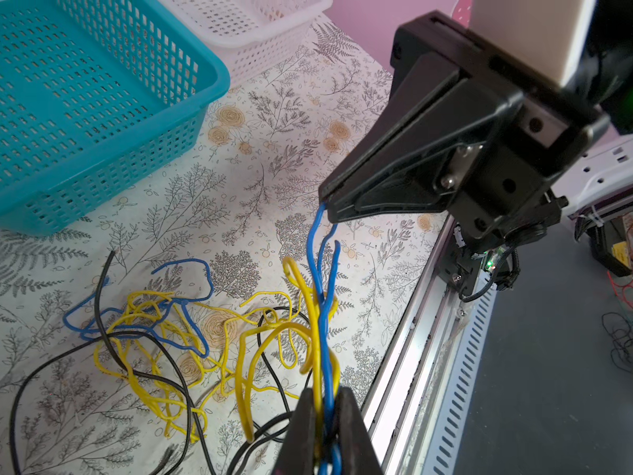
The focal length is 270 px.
depth to point (577,47): 97 mm
point (371,208) camera depth: 137 mm
point (14,399) vs point (143,229) closest: Point (14,399)
nearer to lens (point (515,24) / point (476,339)): Point (515,24)
distance camera to point (179,301): 288 mm
